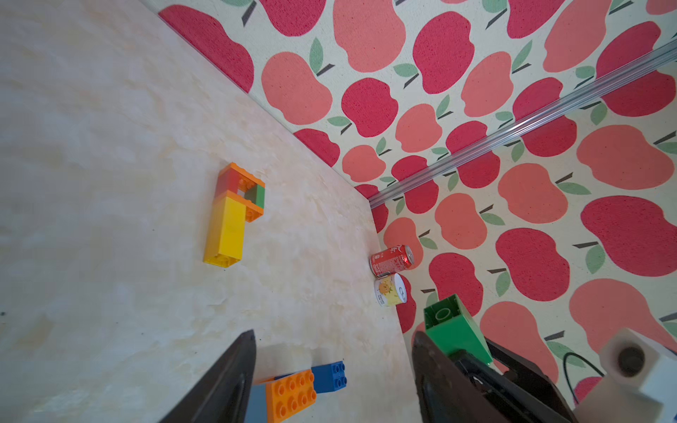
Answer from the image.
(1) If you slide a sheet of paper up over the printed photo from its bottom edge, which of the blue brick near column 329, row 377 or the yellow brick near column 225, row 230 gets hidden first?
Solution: the blue brick
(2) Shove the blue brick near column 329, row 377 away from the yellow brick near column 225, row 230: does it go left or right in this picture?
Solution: right
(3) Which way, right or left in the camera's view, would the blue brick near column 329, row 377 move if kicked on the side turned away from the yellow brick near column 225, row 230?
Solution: left
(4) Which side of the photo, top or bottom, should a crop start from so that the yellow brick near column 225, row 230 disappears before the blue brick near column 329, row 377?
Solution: top
